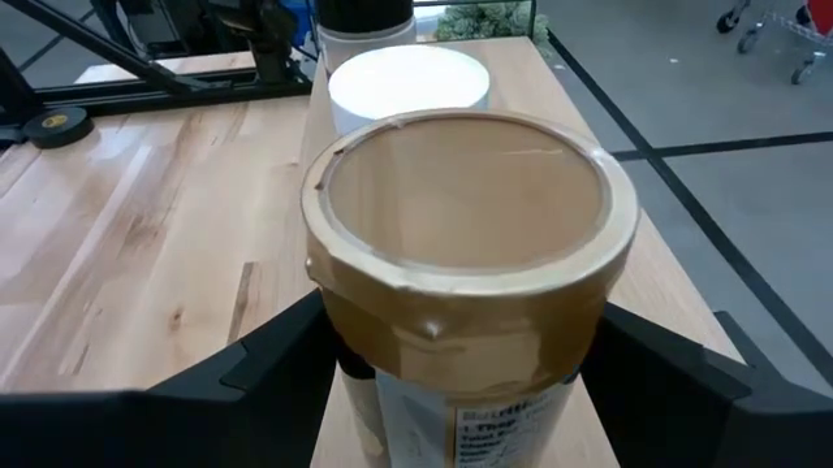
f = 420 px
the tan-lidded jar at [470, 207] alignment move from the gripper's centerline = 0 inches to the right, then 1 inch up
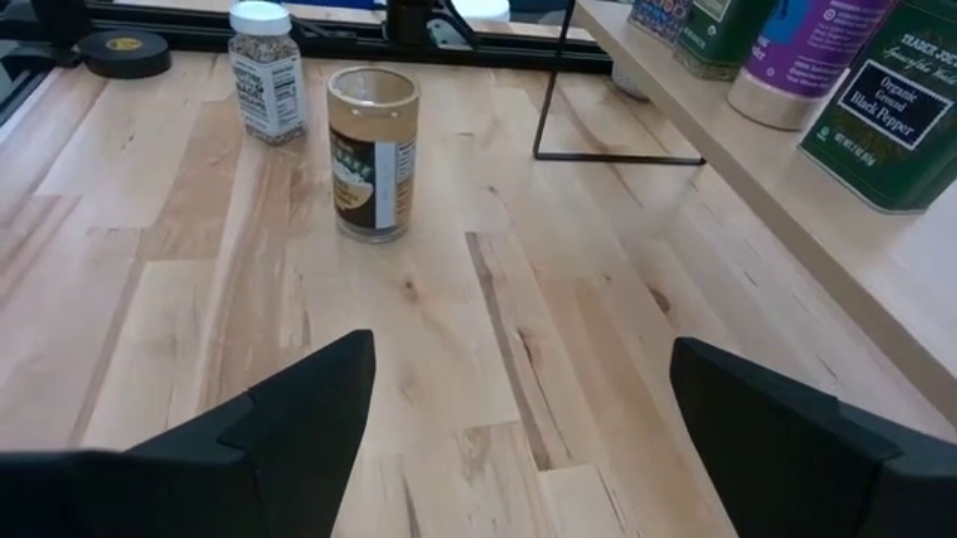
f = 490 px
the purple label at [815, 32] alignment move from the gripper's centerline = 6 inches to the right, then 3 inches up
